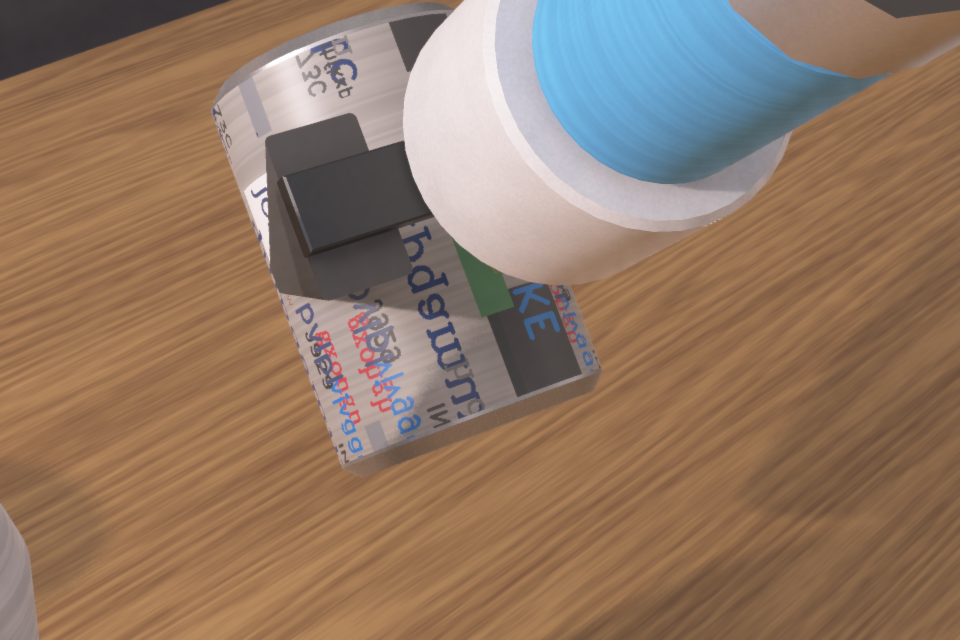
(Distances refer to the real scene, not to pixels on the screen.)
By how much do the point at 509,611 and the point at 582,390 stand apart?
12.7 centimetres

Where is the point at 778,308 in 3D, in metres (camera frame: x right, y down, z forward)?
(0.121, -0.005, 0.741)

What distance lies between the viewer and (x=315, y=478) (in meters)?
0.632

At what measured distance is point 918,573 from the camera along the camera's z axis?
0.599 m

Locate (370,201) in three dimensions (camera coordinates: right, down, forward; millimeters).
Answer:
(-23, -25, 384)

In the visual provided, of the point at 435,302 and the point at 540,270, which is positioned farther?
the point at 435,302

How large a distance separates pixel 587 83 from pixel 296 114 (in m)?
0.152

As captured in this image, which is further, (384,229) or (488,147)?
(384,229)

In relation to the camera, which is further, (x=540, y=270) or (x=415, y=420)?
(x=415, y=420)

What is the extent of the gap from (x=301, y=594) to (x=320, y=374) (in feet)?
0.422

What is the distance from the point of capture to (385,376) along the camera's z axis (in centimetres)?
45.8

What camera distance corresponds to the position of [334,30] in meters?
0.461

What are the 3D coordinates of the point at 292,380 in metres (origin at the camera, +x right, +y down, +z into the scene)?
(-0.070, 0.023, 0.684)

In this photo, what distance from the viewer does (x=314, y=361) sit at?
0.475 meters

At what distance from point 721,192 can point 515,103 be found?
0.044m

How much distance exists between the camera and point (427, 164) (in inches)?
14.87

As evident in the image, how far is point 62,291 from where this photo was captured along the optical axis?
73.3 centimetres

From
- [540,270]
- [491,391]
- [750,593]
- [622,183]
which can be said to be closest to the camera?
[622,183]

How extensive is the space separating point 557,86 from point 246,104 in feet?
0.506

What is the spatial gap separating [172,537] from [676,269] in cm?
26.3

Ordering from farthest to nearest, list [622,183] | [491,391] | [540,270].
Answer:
1. [491,391]
2. [540,270]
3. [622,183]

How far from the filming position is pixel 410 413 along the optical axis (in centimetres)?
45.6

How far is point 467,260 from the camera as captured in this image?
0.458 meters
